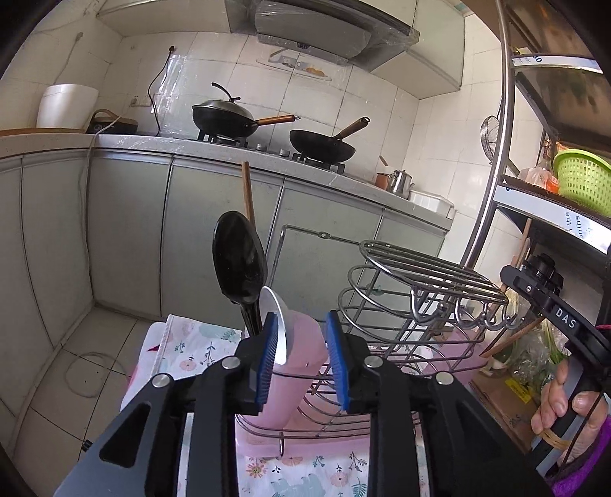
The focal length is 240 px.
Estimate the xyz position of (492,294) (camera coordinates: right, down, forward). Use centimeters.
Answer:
(14.6, 2.7, 13.7)

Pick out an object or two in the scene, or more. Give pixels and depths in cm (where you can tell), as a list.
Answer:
- wire dish rack (412, 310)
- wooden stick (247, 193)
- white spoon (282, 343)
- pink utensil cup (302, 363): 14.2 cm
- floral cloth (191, 352): 28.7 cm
- black ladle (240, 264): 12.6 cm

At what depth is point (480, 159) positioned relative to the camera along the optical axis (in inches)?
30.08

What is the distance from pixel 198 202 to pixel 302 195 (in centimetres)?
35.3

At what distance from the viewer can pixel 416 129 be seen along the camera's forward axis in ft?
4.09

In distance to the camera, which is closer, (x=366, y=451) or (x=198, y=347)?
(x=366, y=451)

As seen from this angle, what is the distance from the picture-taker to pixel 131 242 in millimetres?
719

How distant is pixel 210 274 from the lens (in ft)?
2.73

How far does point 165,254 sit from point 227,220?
2.611ft

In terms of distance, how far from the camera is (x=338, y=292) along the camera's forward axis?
3.162 ft

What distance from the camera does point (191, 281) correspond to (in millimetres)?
828

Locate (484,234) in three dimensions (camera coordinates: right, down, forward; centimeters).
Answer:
(40.4, -5.6, 41.0)

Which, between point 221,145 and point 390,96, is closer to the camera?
point 221,145

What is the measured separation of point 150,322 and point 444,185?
1.55 m

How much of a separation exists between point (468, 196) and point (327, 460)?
3.587 ft

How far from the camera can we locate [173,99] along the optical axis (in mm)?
961

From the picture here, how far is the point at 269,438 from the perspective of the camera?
0.605 feet

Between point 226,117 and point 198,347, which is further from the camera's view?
point 226,117
